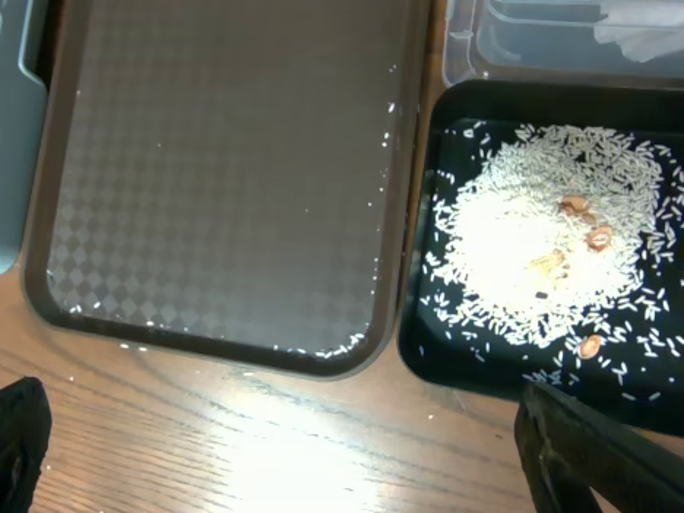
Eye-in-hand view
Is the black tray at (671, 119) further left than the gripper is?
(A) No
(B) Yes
A
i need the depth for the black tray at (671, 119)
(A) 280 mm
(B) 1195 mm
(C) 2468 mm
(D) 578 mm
A
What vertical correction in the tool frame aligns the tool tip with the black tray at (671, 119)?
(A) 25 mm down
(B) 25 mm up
B
